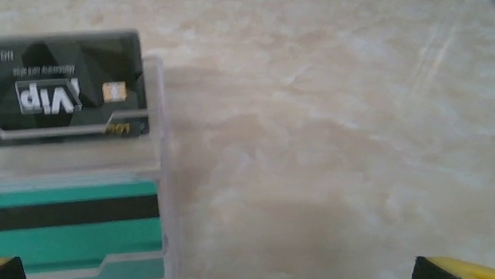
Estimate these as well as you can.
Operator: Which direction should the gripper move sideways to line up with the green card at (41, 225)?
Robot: left
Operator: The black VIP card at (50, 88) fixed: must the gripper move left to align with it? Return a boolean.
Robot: true
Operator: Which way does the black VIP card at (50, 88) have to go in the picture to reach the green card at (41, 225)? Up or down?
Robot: down
